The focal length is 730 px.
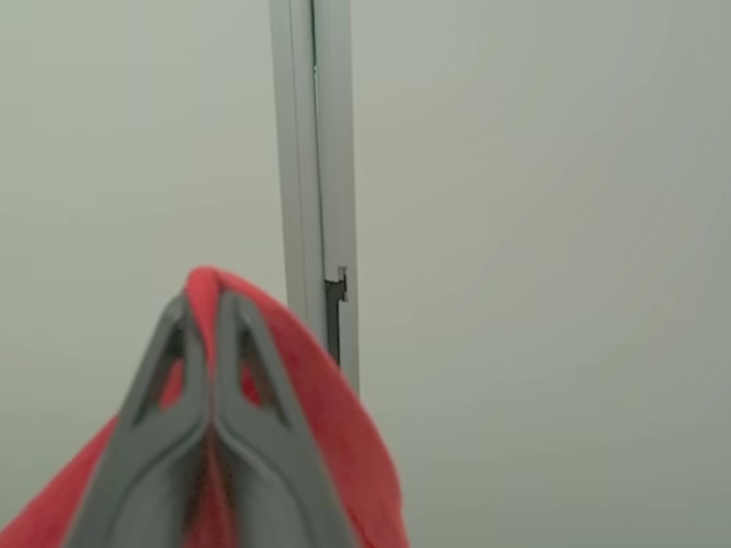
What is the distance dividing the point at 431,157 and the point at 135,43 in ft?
0.944

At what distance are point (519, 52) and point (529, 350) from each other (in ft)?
0.825

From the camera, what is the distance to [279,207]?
2.174 feet

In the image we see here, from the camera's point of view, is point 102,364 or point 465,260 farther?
point 102,364

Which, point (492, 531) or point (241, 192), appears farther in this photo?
point (492, 531)

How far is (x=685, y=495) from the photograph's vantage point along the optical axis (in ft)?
2.245

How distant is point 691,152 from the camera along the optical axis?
611mm

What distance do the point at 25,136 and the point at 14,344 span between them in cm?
23.2

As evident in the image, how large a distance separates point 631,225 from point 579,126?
90 mm

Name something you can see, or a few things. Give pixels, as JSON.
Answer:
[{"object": "red cloth", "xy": [312, 417]}]

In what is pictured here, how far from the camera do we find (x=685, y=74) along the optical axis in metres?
0.596

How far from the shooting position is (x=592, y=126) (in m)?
0.614

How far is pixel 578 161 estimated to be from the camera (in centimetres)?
62.2

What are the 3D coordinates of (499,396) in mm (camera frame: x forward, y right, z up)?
(683, 116, -110)

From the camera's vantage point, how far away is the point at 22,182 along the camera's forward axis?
0.687 meters

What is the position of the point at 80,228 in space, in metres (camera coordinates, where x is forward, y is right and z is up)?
(0.692, -0.288, 0.048)

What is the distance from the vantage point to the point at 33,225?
697 mm
